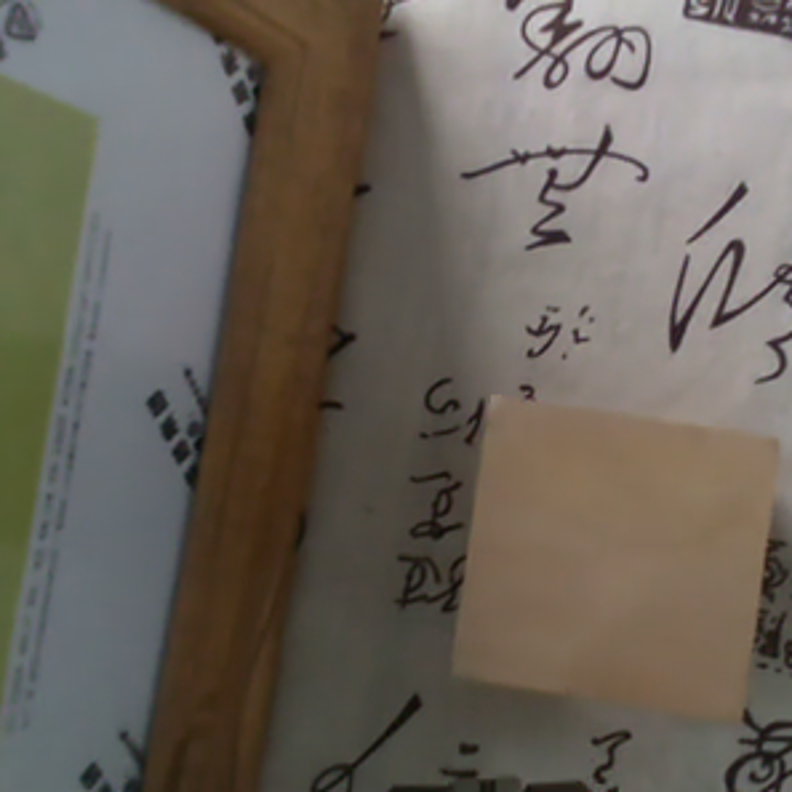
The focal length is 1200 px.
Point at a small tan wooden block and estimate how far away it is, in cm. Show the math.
Position in the image: (622, 510)
Edges: (469, 538), (759, 581)
Size in the image = √((759 − 469)² + (581 − 538)²) = 293 px
Actual size ≈ 6.2 cm
Depth = focal length × actual size / size in the image = 1200 × 6.2 / 293 = 25.4 cm
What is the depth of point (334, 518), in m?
0.314
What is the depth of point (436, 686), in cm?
31.1
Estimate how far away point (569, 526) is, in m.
0.256
